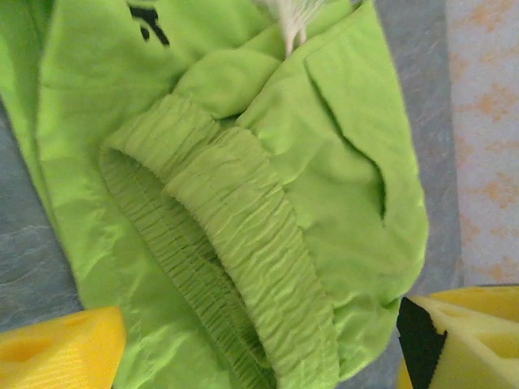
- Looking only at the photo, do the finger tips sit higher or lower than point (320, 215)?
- The finger tips are lower in the photo.
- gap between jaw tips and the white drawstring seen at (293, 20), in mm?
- Around 190 mm to the white drawstring seen at (293, 20).
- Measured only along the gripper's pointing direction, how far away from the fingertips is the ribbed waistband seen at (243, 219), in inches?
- The ribbed waistband seen at (243, 219) is 1.9 in ahead.
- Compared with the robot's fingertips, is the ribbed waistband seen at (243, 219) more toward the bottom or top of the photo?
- The ribbed waistband seen at (243, 219) is nearer the top of the photo than the robot's fingertips.
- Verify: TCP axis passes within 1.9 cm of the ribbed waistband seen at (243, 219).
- yes
